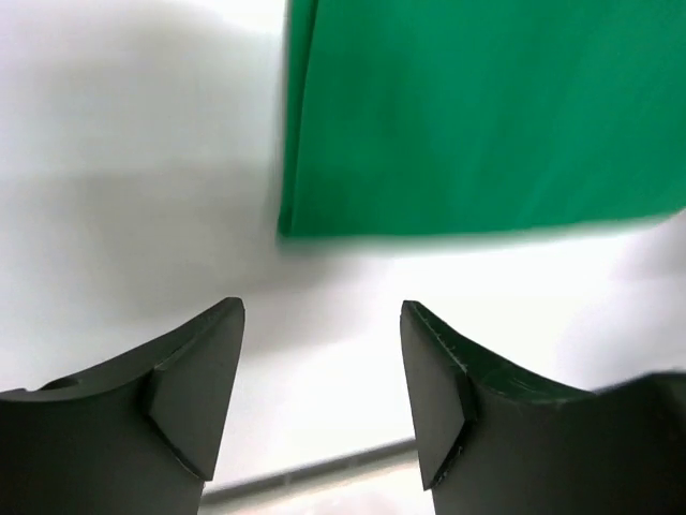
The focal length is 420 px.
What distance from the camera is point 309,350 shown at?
0.742ft

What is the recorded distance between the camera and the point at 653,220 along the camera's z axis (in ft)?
0.838

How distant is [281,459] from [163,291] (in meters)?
0.170

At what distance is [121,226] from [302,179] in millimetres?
68

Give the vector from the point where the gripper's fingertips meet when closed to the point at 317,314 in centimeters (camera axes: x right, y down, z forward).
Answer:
(-0.3, 1.0, 6.3)

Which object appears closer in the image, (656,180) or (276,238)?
(276,238)

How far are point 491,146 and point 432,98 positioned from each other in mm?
39

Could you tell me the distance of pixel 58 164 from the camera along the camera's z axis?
0.133m

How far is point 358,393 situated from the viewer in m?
0.267

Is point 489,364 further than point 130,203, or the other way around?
point 130,203

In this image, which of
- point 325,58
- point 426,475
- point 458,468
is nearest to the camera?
point 458,468

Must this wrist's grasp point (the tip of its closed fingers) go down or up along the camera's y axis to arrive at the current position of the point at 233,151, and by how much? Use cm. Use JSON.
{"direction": "up", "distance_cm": 5.6}

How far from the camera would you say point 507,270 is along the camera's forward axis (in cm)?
24.1

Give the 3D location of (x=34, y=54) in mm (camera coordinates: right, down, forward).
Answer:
(-83, -57, 115)

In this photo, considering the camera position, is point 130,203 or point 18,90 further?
point 130,203

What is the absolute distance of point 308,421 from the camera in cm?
26.8

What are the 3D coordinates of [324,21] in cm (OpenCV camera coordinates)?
(-0.3, -7.3, 12.8)

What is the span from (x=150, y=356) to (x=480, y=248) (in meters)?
0.177

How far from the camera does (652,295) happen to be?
31.8 cm

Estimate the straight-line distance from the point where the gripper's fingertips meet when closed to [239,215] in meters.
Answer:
0.050

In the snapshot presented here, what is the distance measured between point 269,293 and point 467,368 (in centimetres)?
12.3

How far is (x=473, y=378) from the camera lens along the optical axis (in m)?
0.079

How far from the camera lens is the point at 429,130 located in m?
0.163

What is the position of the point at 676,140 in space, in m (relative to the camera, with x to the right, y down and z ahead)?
(0.173, -0.062, 0.211)

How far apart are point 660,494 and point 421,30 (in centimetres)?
14.2

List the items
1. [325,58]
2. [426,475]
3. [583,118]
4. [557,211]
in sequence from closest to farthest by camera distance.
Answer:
1. [426,475]
2. [325,58]
3. [583,118]
4. [557,211]

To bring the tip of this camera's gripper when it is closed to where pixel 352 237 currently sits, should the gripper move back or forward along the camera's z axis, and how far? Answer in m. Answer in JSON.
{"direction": "forward", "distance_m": 0.038}
